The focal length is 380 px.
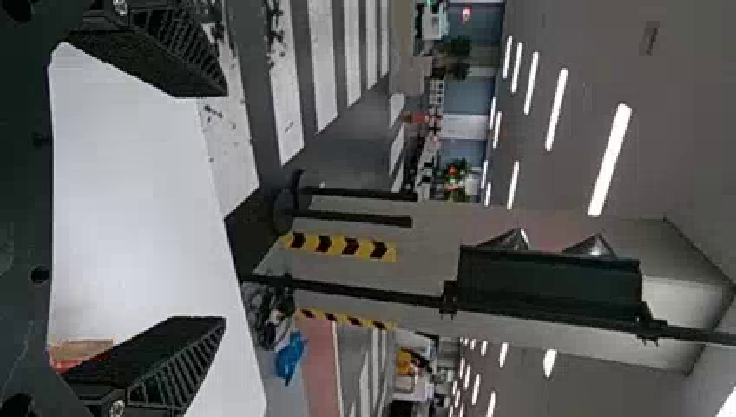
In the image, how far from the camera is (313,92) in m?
2.950

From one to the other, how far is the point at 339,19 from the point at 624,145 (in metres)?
2.876

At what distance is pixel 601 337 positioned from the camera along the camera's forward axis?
7.886 feet

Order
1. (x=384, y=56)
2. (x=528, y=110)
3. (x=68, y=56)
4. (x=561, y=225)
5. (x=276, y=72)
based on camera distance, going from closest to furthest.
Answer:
(x=68, y=56), (x=276, y=72), (x=561, y=225), (x=384, y=56), (x=528, y=110)

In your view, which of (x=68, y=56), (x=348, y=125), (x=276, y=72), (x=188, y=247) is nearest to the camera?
(x=68, y=56)

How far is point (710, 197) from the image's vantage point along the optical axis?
2311 millimetres

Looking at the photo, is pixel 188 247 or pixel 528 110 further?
pixel 528 110

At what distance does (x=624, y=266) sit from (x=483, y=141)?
496.42 inches

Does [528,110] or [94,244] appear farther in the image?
[528,110]

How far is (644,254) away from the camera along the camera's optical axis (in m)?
2.348

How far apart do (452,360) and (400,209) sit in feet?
45.518

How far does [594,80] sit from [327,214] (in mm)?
3802

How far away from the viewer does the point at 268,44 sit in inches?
86.23

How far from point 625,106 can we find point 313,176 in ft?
9.741

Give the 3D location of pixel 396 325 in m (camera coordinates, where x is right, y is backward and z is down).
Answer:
(0.204, -2.707, 0.856)

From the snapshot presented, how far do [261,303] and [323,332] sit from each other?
165.0cm

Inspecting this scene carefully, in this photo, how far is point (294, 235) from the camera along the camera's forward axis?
261.1 cm

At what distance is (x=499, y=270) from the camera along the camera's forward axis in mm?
1595

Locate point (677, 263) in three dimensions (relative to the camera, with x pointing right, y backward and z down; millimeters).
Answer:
(1871, -2254, 342)

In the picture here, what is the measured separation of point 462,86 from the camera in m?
13.019

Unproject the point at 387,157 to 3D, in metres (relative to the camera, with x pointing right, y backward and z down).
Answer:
(0.349, -6.677, -0.877)

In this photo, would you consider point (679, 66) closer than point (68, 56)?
No

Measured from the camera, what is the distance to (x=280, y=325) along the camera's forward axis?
255.2cm
